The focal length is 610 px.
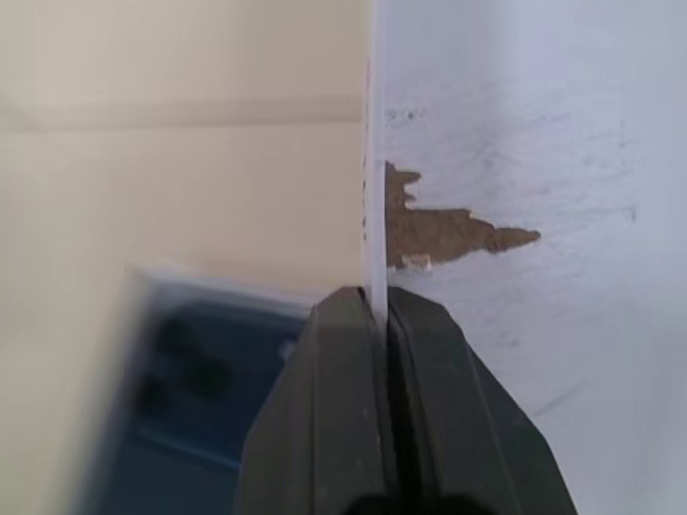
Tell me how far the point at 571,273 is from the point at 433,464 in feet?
0.237

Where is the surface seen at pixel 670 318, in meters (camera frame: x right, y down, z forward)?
(0.063, 0.012, 0.121)

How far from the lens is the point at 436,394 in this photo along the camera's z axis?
0.223 feet

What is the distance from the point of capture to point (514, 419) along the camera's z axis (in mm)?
68

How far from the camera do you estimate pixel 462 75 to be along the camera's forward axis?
0.134 m

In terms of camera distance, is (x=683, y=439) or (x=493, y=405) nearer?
(x=493, y=405)

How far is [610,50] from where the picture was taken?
0.136 meters

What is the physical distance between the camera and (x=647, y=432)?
11.6 centimetres

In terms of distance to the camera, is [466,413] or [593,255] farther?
[593,255]

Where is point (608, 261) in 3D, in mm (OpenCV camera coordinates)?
(52, 1, 123)

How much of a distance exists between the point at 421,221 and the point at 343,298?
0.138 ft

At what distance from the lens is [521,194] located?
0.127 meters

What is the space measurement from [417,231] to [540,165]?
0.098 feet

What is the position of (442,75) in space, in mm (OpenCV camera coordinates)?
(22, -40, 134)

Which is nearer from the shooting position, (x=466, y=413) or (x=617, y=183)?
(x=466, y=413)

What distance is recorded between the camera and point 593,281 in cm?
12.2

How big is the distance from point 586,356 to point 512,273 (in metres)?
0.021

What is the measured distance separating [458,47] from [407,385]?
0.092m

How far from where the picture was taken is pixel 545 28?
13.7 centimetres

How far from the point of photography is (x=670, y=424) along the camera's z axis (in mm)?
116
